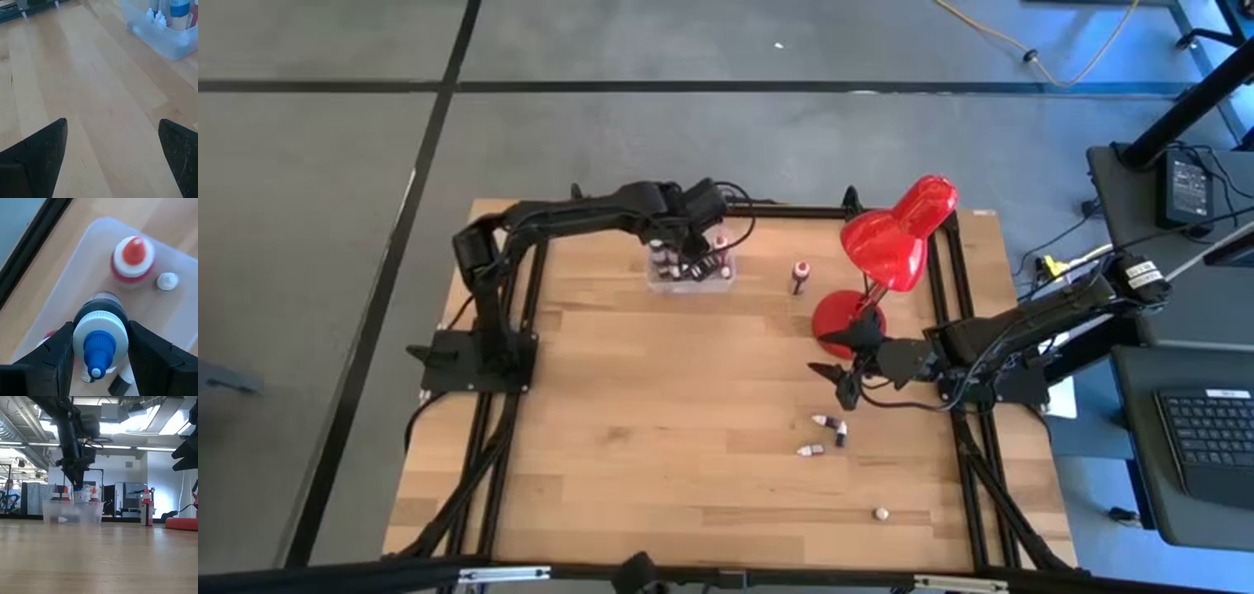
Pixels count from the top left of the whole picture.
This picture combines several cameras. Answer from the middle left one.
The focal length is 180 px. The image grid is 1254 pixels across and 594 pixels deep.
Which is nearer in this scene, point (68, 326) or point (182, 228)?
point (68, 326)

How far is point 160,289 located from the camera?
206mm

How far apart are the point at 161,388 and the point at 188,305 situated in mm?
171

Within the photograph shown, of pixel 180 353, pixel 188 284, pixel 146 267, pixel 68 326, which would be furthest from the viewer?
pixel 188 284

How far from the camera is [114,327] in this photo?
0.085 meters

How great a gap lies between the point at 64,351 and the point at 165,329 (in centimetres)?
17.3

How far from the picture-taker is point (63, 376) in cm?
7.1

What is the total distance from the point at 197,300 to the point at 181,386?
7.23 inches

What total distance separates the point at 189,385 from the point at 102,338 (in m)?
0.038

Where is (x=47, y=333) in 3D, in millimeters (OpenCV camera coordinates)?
(-70, 49, 233)

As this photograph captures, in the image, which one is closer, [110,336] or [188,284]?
[110,336]

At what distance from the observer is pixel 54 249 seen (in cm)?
23.7

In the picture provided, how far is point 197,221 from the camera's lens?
0.219m

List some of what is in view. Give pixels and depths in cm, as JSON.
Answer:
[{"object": "blue-capped bottle", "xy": [100, 342], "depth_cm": 7.9}]

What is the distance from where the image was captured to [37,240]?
23.4 cm

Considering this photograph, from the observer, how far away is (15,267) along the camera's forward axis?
231 mm

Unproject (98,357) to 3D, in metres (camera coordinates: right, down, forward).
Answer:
(-0.001, 0.025, 0.073)

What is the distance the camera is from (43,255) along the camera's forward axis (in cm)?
23.8
